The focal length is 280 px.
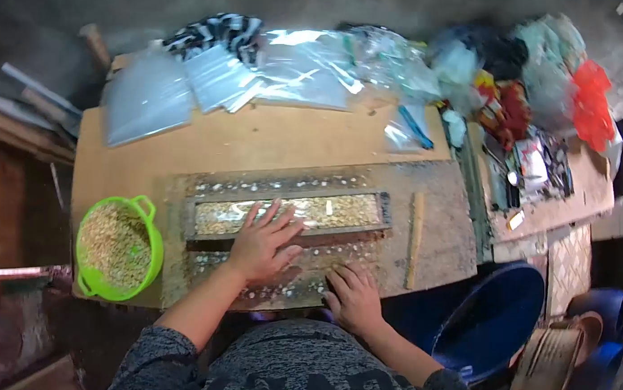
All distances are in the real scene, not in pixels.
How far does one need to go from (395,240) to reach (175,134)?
0.57 metres

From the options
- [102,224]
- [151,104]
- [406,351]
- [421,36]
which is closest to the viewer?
[406,351]

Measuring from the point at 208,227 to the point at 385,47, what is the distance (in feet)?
2.30

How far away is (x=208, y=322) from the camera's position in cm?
37.9

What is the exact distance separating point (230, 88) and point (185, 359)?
59.8 cm

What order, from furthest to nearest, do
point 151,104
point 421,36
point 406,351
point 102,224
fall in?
point 421,36
point 151,104
point 102,224
point 406,351

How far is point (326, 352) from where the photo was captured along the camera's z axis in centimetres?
34.6

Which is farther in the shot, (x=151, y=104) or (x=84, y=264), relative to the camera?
(x=151, y=104)

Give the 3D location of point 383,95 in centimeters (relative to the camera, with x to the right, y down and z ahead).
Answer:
(19.4, -25.7, 67.7)

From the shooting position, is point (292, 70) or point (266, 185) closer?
point (266, 185)

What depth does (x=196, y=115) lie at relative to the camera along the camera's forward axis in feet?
2.00

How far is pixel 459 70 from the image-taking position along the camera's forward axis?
0.66 m

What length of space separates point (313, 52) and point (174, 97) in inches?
15.25

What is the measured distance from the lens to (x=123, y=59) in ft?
2.00

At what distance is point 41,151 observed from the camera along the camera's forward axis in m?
0.84

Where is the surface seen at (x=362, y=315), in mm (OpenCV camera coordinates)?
(96, 218, 463)

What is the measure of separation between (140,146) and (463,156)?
2.894ft

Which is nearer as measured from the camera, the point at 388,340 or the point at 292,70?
the point at 388,340

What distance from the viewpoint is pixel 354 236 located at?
580 mm

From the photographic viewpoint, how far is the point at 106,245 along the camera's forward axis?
484 mm

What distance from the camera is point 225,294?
41.1 centimetres

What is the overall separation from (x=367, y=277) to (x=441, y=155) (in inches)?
15.92

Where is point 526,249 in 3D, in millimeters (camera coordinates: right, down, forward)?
(710, 185, 685)
